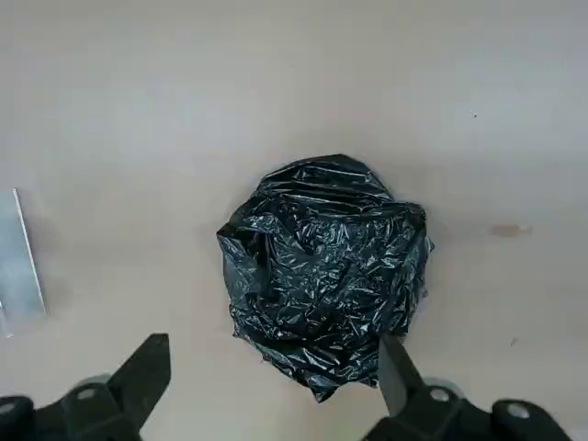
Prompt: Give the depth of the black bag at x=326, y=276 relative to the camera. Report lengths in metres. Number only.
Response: 0.599

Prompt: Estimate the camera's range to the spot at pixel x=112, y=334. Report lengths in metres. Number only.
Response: 0.651

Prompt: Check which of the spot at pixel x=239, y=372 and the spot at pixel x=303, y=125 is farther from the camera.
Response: spot at pixel x=239, y=372

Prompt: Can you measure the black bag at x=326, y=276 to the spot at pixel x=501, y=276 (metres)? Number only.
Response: 0.295

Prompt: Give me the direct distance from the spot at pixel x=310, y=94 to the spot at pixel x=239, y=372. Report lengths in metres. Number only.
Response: 0.503

